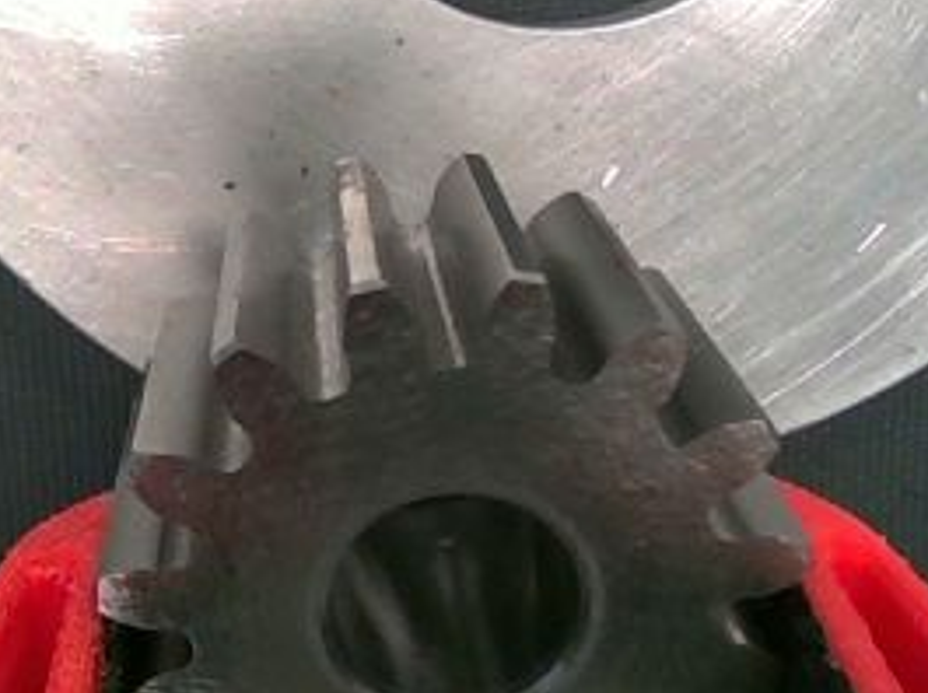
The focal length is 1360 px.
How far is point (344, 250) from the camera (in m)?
0.08
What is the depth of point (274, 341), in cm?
7.5
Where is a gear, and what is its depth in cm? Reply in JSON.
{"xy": [449, 512], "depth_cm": 8.1}
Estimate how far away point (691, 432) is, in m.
0.07
